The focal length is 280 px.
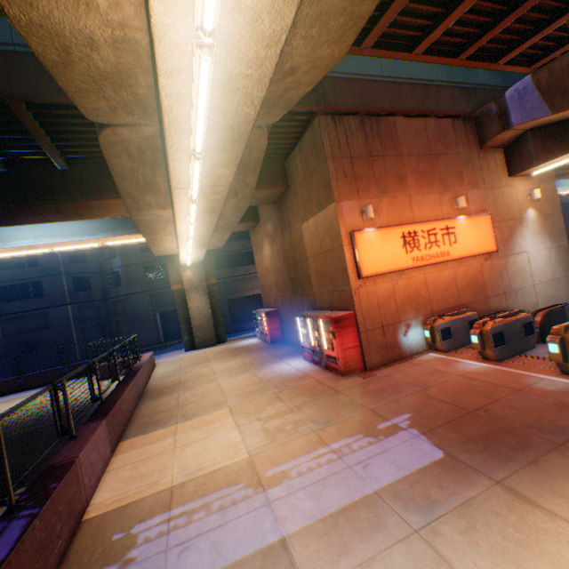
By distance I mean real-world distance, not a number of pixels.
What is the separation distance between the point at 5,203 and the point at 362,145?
1237 centimetres

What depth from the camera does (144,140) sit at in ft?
23.8

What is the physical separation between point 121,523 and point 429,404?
6.45m

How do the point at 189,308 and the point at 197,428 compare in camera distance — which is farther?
the point at 189,308

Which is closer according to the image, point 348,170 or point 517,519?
point 517,519

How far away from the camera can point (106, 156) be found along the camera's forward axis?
7.41 meters

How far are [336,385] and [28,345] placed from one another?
30930 mm

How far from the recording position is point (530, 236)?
12.8 metres

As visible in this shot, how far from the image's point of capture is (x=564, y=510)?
3.45 metres

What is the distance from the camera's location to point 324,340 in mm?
10508

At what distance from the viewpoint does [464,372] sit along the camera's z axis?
26.3 feet

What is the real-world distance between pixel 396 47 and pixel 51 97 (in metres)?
9.32

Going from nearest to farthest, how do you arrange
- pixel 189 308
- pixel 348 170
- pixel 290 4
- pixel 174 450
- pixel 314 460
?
pixel 290 4, pixel 314 460, pixel 174 450, pixel 348 170, pixel 189 308

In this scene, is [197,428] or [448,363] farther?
[448,363]

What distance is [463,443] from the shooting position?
5.03 meters

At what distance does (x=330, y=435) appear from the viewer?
609cm

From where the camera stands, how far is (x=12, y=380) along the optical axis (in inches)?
688

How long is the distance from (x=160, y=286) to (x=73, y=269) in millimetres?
8299

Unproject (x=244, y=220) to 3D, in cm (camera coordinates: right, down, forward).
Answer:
(-247, -397, 1777)

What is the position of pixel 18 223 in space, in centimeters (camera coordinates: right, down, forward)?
(-1035, -237, 1106)

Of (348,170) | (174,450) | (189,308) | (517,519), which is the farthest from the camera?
(189,308)

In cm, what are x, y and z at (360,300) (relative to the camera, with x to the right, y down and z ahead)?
(259, 56, 970)

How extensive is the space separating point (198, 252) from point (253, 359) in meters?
7.03
